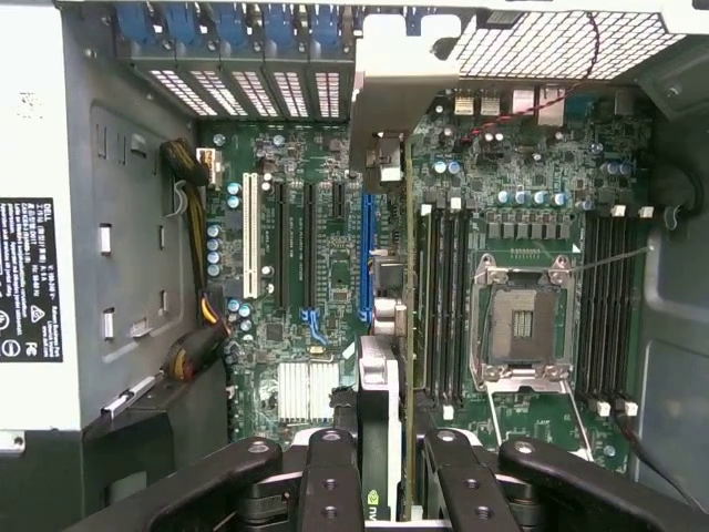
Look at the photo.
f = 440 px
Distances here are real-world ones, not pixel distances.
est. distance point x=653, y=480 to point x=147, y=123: 40.9 cm
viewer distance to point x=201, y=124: 30.3 cm
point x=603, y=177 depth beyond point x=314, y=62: 11.3 cm
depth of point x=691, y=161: 28.2 cm
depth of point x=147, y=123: 23.1 cm
